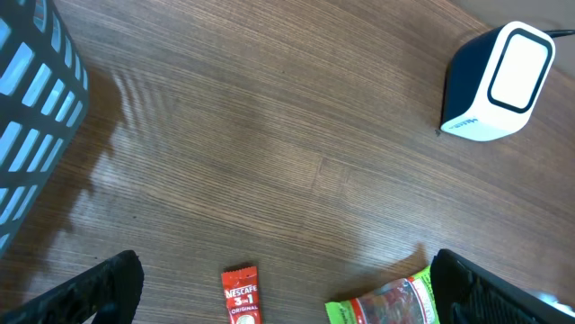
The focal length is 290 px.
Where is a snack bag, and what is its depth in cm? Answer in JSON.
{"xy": [240, 280], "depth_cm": 28.5}
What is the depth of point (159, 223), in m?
0.274
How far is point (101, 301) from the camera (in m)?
0.075
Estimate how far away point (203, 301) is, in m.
0.278
